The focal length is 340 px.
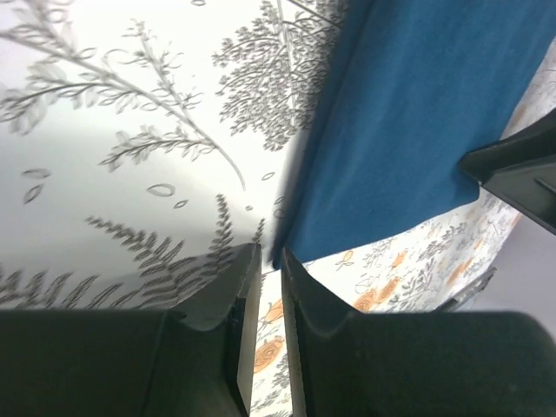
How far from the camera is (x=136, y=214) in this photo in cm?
10.5

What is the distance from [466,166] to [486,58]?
8.8 cm

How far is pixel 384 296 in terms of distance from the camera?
30.9 centimetres

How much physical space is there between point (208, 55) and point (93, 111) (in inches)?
1.37

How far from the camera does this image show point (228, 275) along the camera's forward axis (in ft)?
0.341

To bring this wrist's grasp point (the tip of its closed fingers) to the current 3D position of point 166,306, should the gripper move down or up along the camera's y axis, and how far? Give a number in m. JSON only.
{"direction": "down", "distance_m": 0.019}

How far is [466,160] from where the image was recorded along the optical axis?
24.4 centimetres

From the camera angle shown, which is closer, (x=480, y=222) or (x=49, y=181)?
(x=49, y=181)

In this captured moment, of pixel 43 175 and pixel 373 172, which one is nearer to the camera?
pixel 43 175

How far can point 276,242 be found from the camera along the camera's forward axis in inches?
6.30

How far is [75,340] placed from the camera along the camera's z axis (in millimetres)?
32

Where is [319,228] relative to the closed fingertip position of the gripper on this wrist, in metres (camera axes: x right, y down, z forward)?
(0.023, -0.011, 0.007)

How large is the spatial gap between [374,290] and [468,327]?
0.265m

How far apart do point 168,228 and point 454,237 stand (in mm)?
347

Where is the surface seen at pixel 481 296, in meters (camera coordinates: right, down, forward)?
(0.449, 0.181, 0.719)

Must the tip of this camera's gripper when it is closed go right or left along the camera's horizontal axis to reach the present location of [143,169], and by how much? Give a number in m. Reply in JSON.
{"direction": "left", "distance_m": 0.036}

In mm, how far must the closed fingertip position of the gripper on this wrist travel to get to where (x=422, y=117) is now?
101

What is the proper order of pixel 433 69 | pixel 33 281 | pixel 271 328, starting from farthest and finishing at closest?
pixel 271 328 > pixel 433 69 > pixel 33 281

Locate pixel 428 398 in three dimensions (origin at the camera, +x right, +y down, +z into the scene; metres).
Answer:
(0.013, 0.016, 0.029)

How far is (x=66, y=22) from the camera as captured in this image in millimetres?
72

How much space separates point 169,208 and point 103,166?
26 mm

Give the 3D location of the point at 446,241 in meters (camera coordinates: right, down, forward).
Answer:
(0.184, 0.032, 0.356)

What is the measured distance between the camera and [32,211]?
85 millimetres

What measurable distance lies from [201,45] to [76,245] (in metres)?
0.066

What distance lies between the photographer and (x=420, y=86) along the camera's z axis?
0.150 metres

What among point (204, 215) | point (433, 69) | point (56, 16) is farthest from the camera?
point (433, 69)

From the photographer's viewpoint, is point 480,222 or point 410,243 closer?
point 410,243
